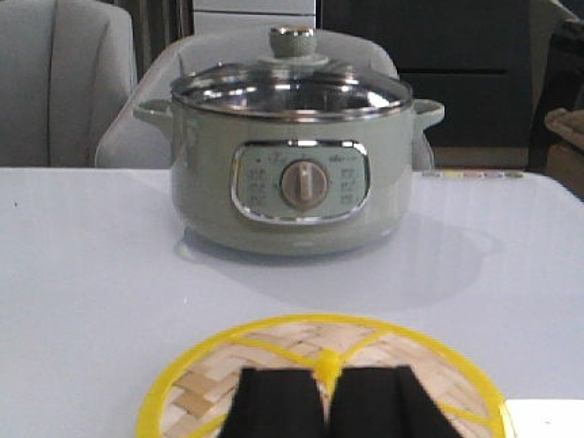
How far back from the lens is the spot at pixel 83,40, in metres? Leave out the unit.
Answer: 1.387
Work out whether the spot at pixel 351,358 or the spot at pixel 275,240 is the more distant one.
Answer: spot at pixel 275,240
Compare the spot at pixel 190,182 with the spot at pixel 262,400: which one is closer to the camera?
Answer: spot at pixel 262,400
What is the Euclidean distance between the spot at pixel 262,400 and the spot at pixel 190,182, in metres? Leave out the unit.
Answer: 0.540
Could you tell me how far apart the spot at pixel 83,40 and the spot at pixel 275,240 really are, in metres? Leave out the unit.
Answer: 0.959
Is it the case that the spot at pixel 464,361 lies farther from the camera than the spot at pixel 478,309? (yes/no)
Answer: No
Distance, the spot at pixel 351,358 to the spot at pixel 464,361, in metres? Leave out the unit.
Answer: 0.084
